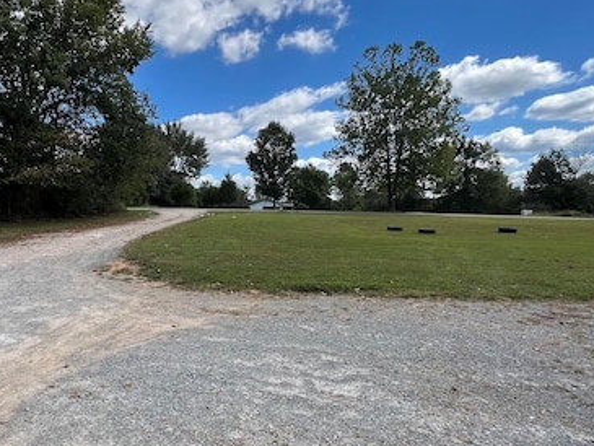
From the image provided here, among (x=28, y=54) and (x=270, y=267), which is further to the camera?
(x=28, y=54)

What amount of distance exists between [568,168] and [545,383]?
240 feet

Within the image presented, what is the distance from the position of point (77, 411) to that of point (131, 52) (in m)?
25.5

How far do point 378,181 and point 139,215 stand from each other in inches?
1108

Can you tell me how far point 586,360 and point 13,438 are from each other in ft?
17.3

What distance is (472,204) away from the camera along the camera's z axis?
6238 cm

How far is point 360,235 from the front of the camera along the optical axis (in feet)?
60.3

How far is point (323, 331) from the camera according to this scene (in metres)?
5.49

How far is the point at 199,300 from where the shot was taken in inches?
268

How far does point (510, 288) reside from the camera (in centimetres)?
820

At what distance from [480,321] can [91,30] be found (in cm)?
2438

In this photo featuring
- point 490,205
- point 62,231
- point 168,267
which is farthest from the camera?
point 490,205

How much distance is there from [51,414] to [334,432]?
210cm

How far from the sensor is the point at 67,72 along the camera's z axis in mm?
22758

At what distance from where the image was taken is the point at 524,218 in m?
39.0

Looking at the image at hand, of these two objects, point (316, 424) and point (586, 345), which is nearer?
point (316, 424)

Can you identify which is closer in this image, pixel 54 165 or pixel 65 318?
pixel 65 318

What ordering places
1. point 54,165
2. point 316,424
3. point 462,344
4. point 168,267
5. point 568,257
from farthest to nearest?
point 54,165 → point 568,257 → point 168,267 → point 462,344 → point 316,424

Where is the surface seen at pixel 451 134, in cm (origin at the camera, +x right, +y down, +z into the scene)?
(1498, -863, 4769)

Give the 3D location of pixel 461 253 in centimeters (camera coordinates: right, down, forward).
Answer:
(447, 89, 1315)

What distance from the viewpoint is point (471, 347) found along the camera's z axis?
5.13 m

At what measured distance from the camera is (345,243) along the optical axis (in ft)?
48.4

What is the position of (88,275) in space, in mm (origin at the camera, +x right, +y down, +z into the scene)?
(-4130, 1049, 8389)
